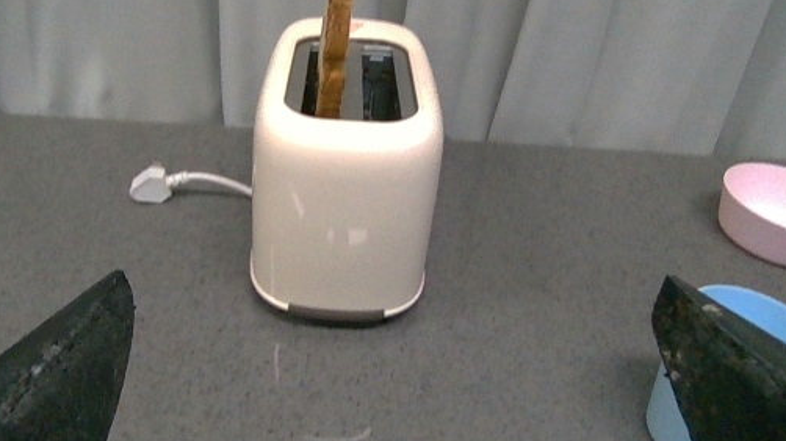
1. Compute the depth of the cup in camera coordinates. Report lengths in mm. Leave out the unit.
393
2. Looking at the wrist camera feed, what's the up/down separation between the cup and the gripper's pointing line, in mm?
down by 204
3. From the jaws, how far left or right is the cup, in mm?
right by 267
